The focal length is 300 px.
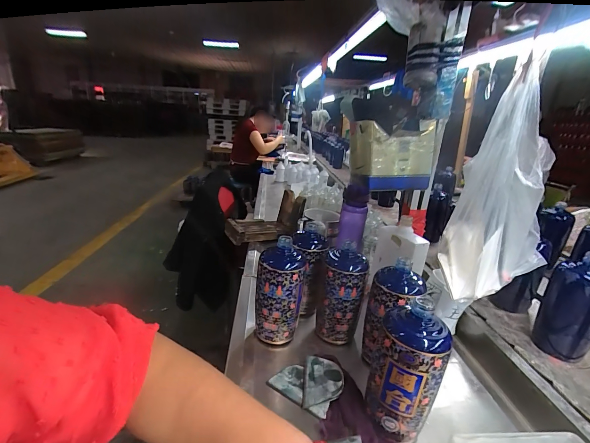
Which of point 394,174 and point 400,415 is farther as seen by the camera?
point 394,174

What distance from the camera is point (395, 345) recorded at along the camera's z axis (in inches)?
13.70

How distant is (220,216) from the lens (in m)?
1.291

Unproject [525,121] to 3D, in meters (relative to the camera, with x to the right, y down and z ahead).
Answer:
(0.323, -0.140, 0.420)

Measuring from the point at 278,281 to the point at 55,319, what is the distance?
29.5 centimetres

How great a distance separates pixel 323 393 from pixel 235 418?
22.5 cm

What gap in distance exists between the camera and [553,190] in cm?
203.3

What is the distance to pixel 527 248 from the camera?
492 mm

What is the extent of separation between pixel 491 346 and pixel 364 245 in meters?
0.359

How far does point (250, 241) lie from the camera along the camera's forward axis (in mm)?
918

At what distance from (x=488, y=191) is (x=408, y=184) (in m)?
0.187

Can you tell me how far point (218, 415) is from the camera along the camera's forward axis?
24.2cm

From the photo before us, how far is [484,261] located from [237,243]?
2.093 feet

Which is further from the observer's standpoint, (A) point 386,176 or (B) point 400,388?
(A) point 386,176

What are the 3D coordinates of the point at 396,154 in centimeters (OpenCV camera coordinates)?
(20.3, -13.4, 59.6)

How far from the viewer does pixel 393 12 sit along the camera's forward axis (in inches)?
24.67

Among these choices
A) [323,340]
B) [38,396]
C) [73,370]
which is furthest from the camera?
[323,340]

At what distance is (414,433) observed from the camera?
374 mm

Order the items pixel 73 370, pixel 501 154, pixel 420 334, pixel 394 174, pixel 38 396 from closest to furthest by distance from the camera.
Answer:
pixel 38 396 → pixel 73 370 → pixel 420 334 → pixel 501 154 → pixel 394 174

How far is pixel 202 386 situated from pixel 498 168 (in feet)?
1.511

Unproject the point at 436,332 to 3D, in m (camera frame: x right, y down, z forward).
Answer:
(0.166, 0.130, 0.350)

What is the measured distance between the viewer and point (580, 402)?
441mm
